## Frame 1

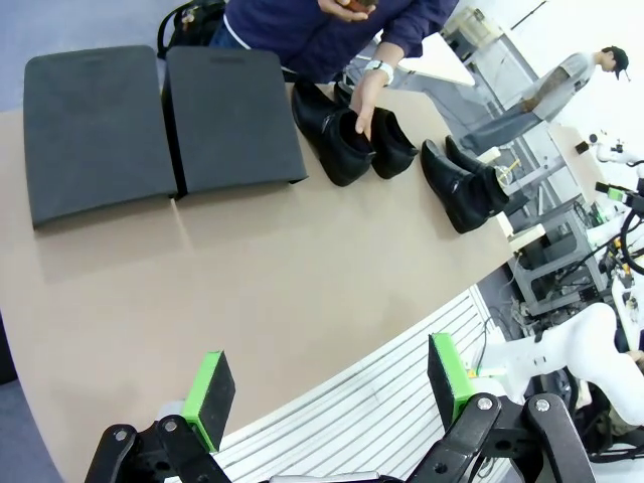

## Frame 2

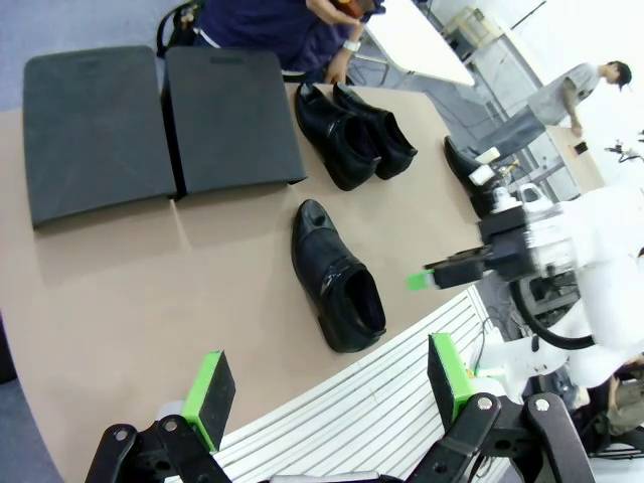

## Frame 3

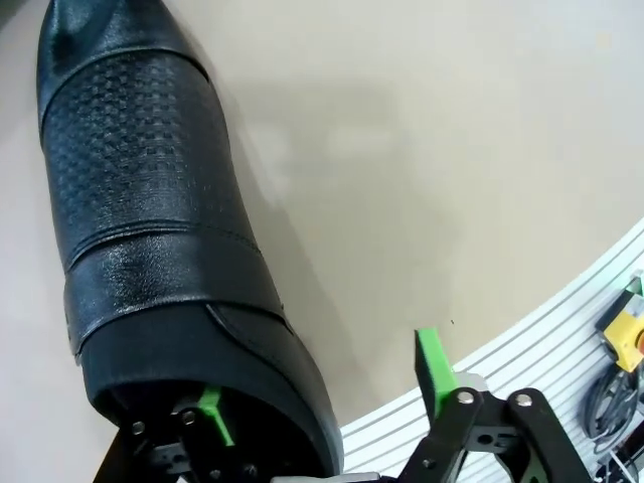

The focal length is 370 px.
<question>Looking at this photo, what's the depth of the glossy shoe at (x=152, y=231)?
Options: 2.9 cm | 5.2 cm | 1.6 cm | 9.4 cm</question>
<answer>9.4 cm</answer>
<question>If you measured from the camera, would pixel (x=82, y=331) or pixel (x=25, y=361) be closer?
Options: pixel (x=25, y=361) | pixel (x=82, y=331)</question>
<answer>pixel (x=82, y=331)</answer>
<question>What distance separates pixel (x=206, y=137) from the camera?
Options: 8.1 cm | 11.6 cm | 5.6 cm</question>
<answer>11.6 cm</answer>
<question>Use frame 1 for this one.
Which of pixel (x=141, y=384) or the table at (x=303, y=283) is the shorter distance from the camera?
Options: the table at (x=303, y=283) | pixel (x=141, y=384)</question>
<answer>pixel (x=141, y=384)</answer>
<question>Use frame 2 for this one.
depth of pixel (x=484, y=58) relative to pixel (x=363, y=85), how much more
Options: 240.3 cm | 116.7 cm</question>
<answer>116.7 cm</answer>
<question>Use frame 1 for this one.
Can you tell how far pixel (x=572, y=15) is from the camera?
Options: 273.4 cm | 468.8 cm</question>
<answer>273.4 cm</answer>
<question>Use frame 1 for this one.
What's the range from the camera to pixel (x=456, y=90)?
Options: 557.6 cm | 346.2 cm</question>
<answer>346.2 cm</answer>
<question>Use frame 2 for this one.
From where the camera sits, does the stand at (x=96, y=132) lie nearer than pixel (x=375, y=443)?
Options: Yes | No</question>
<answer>Yes</answer>
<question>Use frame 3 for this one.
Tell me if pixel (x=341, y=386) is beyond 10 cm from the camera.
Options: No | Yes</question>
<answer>Yes</answer>
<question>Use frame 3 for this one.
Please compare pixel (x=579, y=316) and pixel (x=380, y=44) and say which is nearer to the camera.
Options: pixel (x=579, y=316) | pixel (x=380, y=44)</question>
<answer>pixel (x=380, y=44)</answer>
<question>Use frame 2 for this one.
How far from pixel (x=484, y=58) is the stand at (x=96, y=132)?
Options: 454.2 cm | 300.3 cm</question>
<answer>454.2 cm</answer>
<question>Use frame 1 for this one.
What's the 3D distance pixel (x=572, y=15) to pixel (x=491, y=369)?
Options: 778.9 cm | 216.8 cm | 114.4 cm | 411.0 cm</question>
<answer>411.0 cm</answer>
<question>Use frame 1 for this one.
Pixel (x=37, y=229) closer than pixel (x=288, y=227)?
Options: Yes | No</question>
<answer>Yes</answer>
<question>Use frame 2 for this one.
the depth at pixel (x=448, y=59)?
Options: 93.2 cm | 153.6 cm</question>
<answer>153.6 cm</answer>
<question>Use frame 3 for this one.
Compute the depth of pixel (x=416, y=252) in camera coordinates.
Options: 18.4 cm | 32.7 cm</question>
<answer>18.4 cm</answer>
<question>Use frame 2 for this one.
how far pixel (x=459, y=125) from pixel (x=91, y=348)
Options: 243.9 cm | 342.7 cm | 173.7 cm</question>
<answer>342.7 cm</answer>
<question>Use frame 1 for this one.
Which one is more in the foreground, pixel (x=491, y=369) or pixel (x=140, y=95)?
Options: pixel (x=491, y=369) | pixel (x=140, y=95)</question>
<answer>pixel (x=140, y=95)</answer>
